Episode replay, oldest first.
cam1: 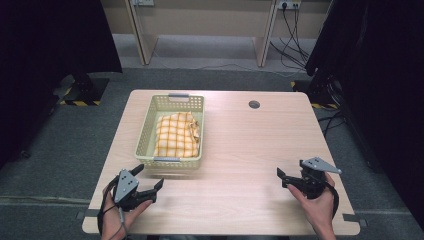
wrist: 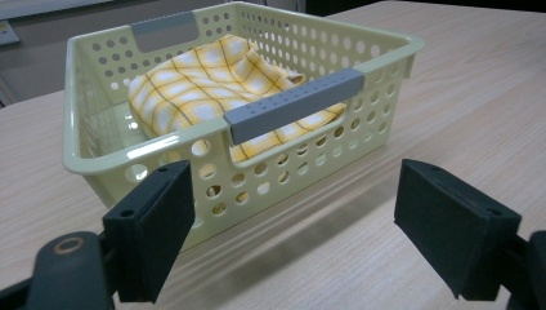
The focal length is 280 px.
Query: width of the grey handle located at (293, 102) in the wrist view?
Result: 0.015 m
